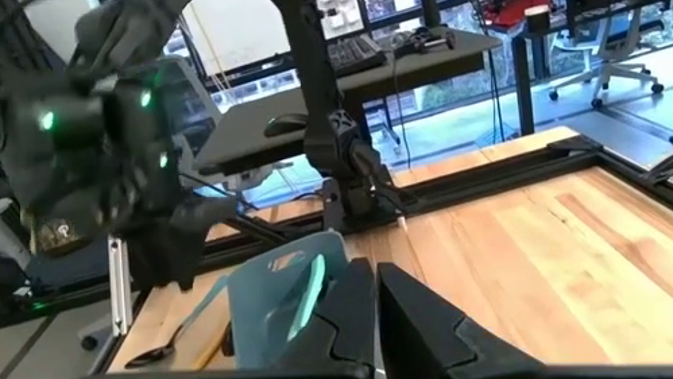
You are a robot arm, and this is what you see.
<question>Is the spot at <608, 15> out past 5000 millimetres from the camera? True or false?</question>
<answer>False</answer>
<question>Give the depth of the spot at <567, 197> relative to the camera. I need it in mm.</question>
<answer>603</answer>
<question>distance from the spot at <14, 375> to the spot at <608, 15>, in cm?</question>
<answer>331.1</answer>
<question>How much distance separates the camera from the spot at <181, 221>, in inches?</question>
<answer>15.2</answer>
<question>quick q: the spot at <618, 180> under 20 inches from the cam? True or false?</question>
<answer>False</answer>
